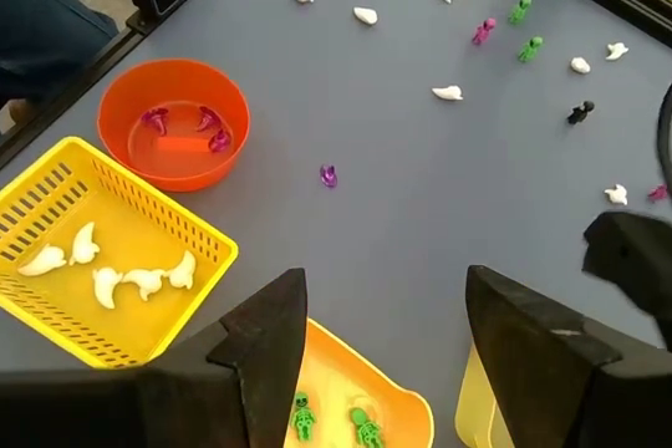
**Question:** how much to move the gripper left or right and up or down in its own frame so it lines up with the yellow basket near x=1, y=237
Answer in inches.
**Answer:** The in-plane displacement from the gripper axis to the yellow basket near x=1, y=237 amounts to 9.9 inches left and 2.1 inches down.

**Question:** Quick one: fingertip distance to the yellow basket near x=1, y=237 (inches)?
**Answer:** I'd put it at 12.0 inches.

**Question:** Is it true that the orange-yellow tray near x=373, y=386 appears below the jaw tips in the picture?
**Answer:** Yes.

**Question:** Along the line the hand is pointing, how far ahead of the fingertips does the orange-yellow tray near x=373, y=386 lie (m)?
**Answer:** Approximately 0.158 meters.

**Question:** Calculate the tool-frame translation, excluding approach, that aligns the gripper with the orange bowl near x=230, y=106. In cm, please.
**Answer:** To line the gripper up with the orange bowl near x=230, y=106 in its own frame, it should move 11.7 centimeters left and 2.5 centimeters up.

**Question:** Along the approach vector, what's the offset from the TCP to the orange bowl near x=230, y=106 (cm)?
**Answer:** 28.5 centimeters along the approach axis.

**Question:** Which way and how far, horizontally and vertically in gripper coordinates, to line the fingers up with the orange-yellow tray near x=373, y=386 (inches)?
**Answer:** The gripper should go 0.4 inches right and 7.0 inches down.

